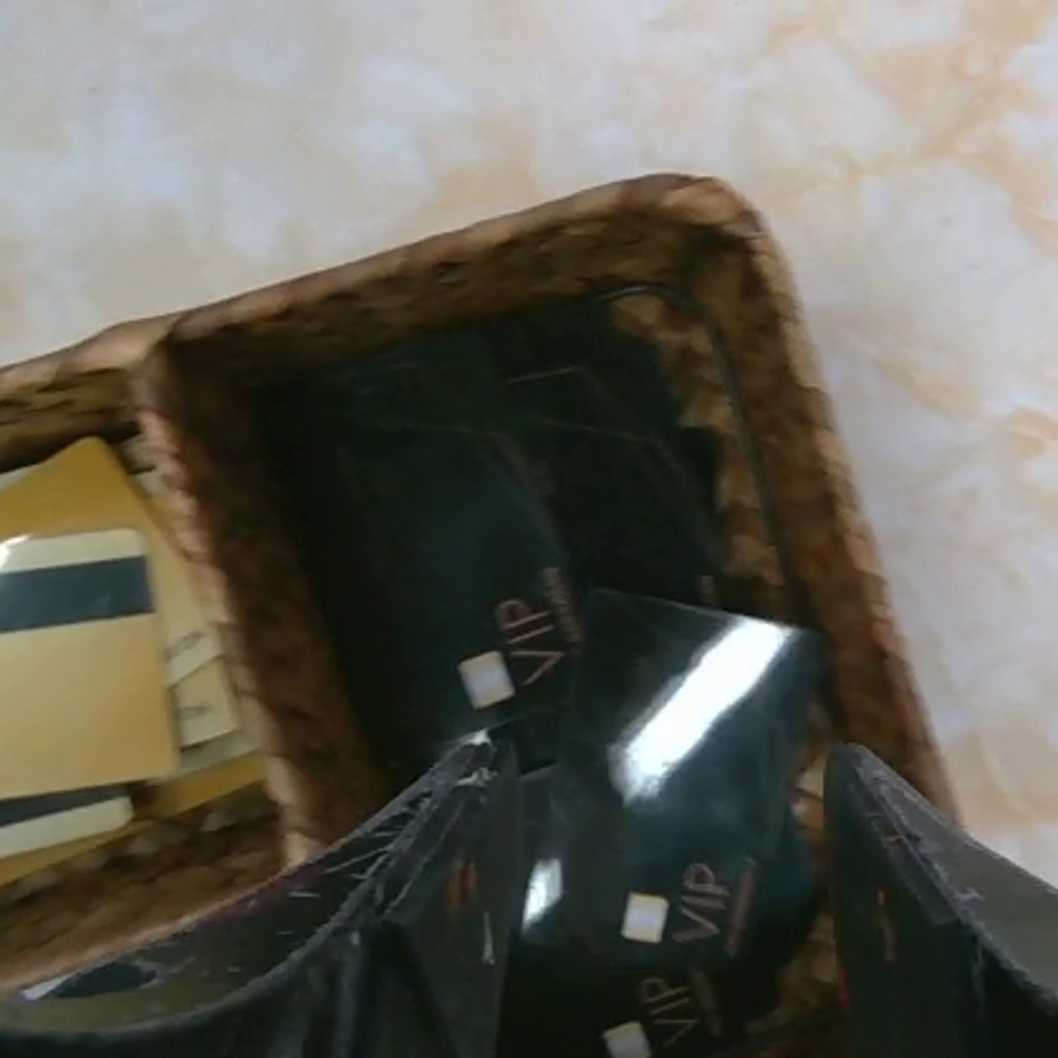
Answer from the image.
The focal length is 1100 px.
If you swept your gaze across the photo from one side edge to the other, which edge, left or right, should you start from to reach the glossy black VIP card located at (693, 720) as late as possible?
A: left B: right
A: left
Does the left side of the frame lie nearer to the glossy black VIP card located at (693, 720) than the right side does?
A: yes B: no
B: no
